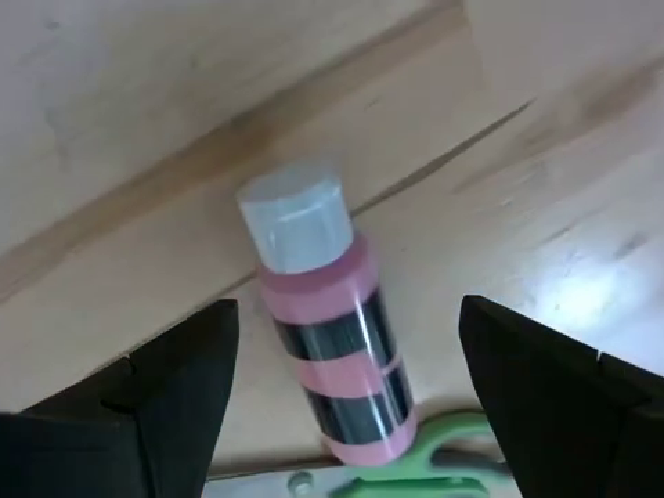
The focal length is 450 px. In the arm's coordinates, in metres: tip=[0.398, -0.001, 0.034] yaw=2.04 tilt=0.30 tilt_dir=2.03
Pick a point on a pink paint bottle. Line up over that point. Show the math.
Pink paint bottle: pixel (317, 270)
Going straight down, the gripper lands at: (343, 301)
Offset right in the image ≈ -0.006 m
Offset up in the image ≈ 0.009 m
Image right, in the arm's axes = (cos(yaw), sin(yaw)) = (cos(2.04), sin(2.04)) = (-0.452, 0.892)
Image up, in the arm's axes = (-sin(yaw), cos(yaw)) = (-0.892, -0.452)
Move = offset right × image right + offset up × image up = -0.006 × (-0.452, 0.892) + 0.009 × (-0.892, -0.452) = (-0.005, -0.009) m
Goal = tip + move = (0.398, -0.001) + (-0.005, -0.009) = (0.393, -0.010) m
Length of the move = √((-0.005)² + (-0.009)²) = 0.010 m
Lined up before the move (within 0.02 m)? 0.010 < 0.02, so yes
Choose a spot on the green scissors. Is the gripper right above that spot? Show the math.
Green scissors: pixel (435, 472)
Going straight down, the gripper lands at: (343, 301)
Offset right in the image ≈ 0.054 m
Offset up in the image ≈ -0.105 m
Image right, in the arm's axes = (cos(yaw), sin(yaw)) = (cos(2.04), sin(2.04)) = (-0.452, 0.892)
Image up, in the arm's axes = (-sin(yaw), cos(yaw)) = (-0.892, -0.452)
Move = offset right × image right + offset up × image up = 0.054 × (-0.452, 0.892) + (-0.105) × (-0.892, -0.452) = (0.069, 0.096) m
Goal = tip + move = (0.398, -0.001) + (0.069, 0.096) = (0.467, 0.095) m
Length of the move = √(0.069² + 0.096²) = 0.118 m
Lined up (within 0.02 m)? 0.118 ≥ 0.02, so no
